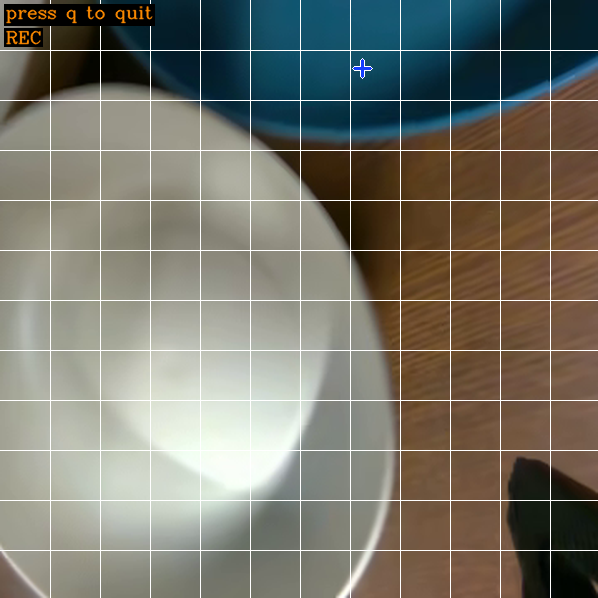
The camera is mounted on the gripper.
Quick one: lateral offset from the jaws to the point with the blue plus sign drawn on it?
right: 4.5 centimeters

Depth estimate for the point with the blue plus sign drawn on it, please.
17.6 centimeters

